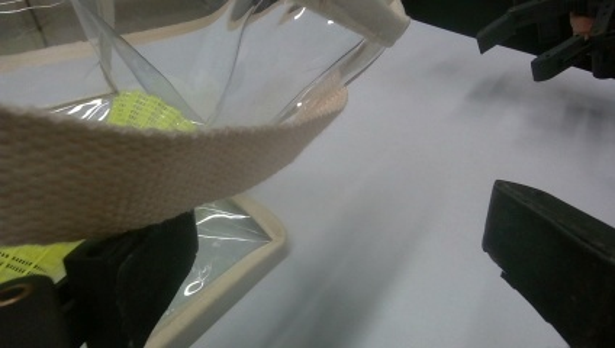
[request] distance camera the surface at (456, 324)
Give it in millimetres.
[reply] Around 165 mm.
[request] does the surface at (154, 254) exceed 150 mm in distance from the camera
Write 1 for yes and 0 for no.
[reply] 0
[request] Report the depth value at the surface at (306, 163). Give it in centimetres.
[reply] Around 24.9 cm.
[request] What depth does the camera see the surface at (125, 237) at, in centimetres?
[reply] Around 6.4 cm.
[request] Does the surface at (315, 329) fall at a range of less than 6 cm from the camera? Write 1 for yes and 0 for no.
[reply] 0
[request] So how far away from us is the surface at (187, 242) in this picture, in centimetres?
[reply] Around 8.2 cm.
